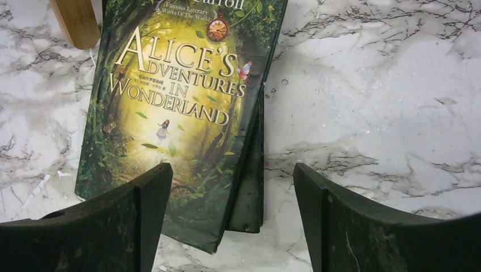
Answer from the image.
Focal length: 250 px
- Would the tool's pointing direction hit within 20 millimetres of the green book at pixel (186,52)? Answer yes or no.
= no
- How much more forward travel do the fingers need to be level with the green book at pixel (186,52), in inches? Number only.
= 3.8
